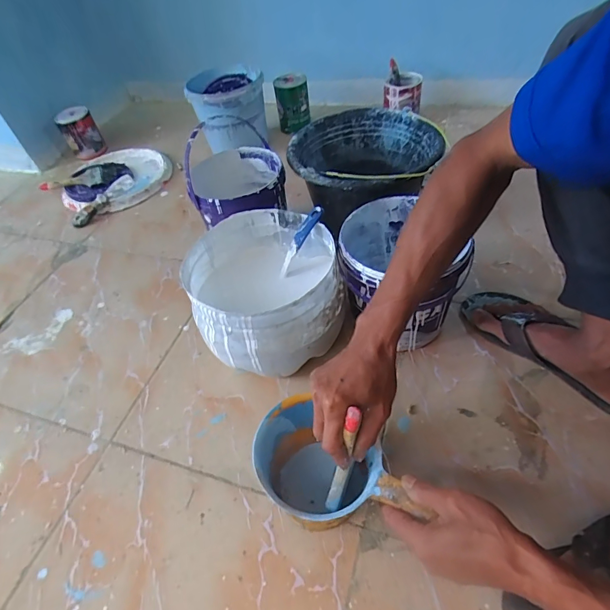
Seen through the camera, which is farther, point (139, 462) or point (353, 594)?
point (139, 462)

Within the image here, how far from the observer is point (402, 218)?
0.640 meters

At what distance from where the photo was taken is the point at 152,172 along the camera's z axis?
1.104 m

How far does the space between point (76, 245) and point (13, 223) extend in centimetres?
24.5

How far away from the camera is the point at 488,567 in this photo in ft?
1.033

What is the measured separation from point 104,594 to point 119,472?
14.6 cm

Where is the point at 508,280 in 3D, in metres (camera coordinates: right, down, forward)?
(0.384, -0.045, 0.724)

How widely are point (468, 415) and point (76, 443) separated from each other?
1.978 ft

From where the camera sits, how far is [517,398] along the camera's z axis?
22.51 inches

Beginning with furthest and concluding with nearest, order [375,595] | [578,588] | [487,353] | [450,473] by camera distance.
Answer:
[487,353], [450,473], [375,595], [578,588]

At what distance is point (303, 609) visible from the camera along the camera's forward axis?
0.436m

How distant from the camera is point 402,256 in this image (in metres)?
0.404

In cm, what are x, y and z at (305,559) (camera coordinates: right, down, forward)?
(0.1, 31.1, 47.0)

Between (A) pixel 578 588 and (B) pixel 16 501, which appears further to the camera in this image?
(B) pixel 16 501

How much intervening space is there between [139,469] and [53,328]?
38.6 cm

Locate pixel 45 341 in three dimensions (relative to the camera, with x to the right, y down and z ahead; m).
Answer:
(-0.507, 0.071, 0.749)

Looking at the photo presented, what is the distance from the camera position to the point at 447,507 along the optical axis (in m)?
0.345

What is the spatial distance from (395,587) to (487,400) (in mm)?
281

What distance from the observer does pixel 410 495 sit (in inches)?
15.04

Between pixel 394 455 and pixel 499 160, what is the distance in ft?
1.267

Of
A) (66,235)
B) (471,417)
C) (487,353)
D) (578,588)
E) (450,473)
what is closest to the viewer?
(578,588)

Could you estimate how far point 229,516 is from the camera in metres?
0.509
